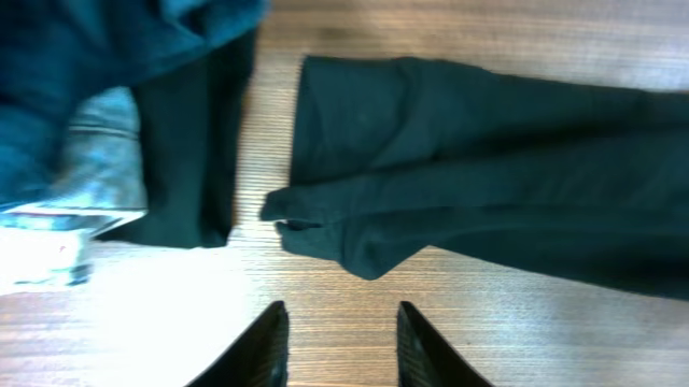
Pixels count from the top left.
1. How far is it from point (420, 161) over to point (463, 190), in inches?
1.3 inches
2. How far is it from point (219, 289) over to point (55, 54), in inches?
6.9 inches
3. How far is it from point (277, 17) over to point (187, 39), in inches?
2.8 inches
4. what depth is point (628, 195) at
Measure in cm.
22.3 centimeters
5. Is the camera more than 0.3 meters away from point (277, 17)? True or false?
False
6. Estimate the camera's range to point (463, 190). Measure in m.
0.215 meters
